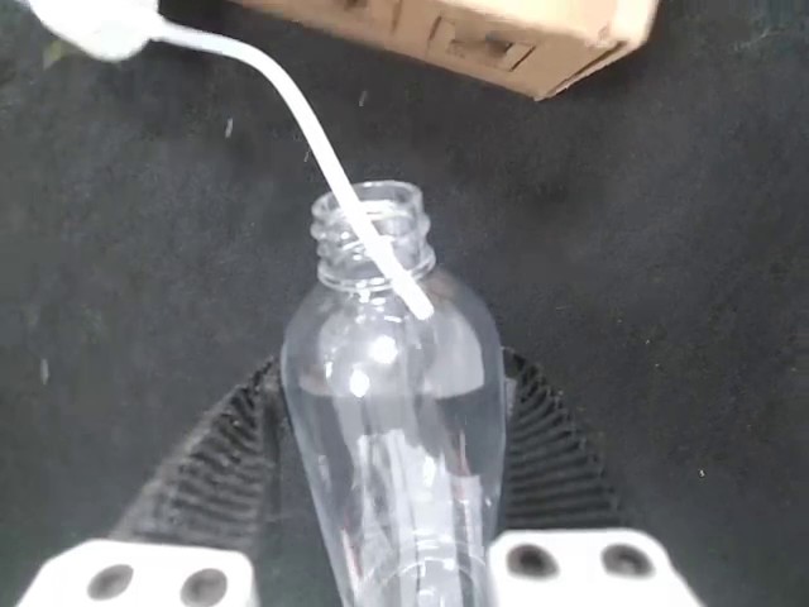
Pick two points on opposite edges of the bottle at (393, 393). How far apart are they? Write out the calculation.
Physical size ≈ 4.4 cm
Opposite edges: (286, 393), (503, 393)
Apparent size = 503 - 286 = 217 px
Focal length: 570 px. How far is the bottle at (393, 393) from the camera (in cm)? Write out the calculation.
Depth = focal length * physical size / apparent size = 570 * 4.4 / 217 = 11.6 cm
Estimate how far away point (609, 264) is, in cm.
17.7
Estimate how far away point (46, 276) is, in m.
0.169
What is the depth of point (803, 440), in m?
0.187
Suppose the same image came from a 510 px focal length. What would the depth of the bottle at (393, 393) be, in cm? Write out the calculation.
Depth = focal length * physical size / apparent size = 510 * 4.4 / 217 = 10.3 cm
